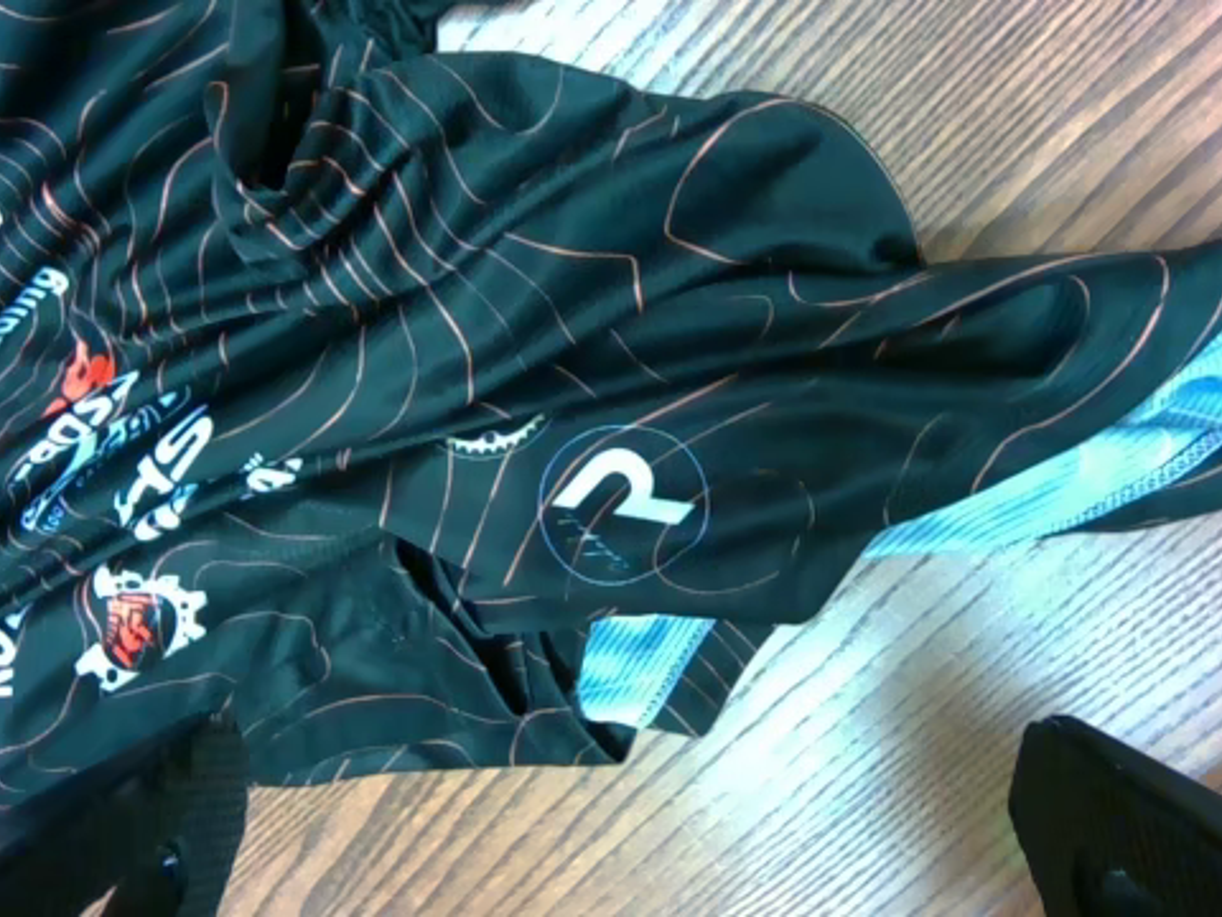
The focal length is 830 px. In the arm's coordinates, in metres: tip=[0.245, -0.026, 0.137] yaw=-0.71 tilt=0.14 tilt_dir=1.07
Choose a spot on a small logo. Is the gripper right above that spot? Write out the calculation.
Small logo: pixel (154, 610)
Spot straight below the gripper: (646, 448)
Offset right in the image: about -0.149 m
Offset up in the image: about -0.055 m
Image right, in the arm's axes = (cos(yaw), sin(yaw)) = (cos(-0.71), sin(-0.71)) = (0.758, -0.652)
Image up, in the arm's axes = (-sin(yaw), cos(yaw)) = (0.652, 0.758)
Move = offset right * image right + offset up * image up = -0.149 * (0.758, -0.652) + (-0.055) * (0.652, 0.758) = (-0.149, 0.055) m
Goal = tip + move = (0.245, -0.026) + (-0.149, 0.055) = (0.096, 0.029) m
Length of the move = sqrt((-0.149)^2 + 0.055^2) = 0.159 m
Lined up (within 0.02 m)? 0.159 >= 0.02, so no
